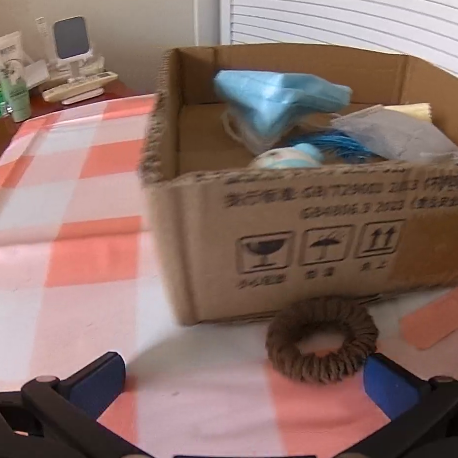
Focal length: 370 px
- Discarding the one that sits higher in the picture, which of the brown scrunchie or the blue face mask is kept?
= the brown scrunchie
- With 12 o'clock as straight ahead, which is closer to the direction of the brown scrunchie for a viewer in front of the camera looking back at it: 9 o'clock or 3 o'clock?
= 9 o'clock
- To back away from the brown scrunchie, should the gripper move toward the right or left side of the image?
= left
